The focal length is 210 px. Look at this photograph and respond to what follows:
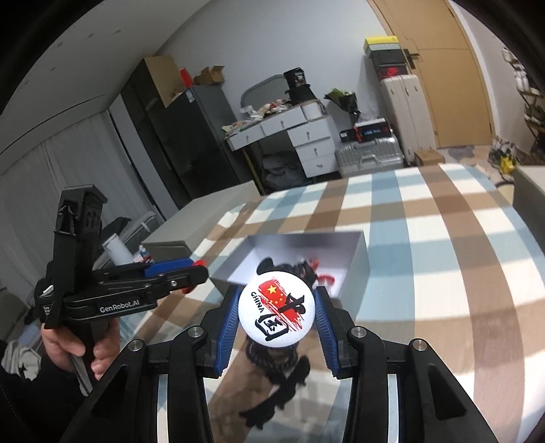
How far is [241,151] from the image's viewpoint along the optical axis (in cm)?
204.7

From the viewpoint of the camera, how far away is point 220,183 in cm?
219.4

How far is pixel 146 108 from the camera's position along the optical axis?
1930 millimetres

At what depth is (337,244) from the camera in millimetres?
250

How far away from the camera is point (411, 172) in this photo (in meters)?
0.42

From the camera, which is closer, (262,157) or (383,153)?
(383,153)

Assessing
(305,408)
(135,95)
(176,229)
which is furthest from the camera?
(135,95)

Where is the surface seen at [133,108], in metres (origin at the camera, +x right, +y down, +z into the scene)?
(-2.001, -1.765, 1.972)

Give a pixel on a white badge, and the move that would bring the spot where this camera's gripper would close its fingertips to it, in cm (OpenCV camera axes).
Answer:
(276, 310), offset (-0.2, 0.2, -2.3)

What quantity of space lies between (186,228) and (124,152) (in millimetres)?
3128

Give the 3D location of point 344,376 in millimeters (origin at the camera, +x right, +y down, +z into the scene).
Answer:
(24, 52, 62)

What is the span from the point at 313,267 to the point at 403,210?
19.5 cm

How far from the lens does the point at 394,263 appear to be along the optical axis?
0.24 meters

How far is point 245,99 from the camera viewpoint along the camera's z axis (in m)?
1.89

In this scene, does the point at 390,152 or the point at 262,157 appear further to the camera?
the point at 262,157

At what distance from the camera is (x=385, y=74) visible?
106.5 cm

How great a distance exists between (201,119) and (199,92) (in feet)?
1.01

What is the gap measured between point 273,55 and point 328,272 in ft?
7.38
